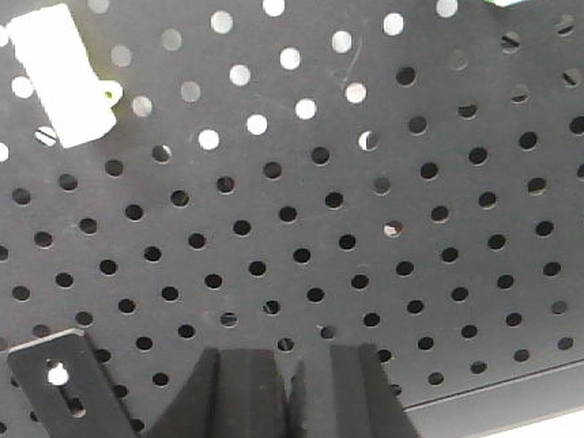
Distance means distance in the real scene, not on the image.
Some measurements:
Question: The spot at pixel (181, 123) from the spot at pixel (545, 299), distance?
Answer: 13.5 cm

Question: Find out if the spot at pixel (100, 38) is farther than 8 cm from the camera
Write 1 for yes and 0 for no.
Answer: 1

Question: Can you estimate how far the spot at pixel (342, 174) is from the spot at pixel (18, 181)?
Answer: 10.1 cm

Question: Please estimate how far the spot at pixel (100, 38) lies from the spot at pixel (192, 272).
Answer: 7.9 cm

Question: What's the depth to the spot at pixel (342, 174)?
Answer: 21.1 cm

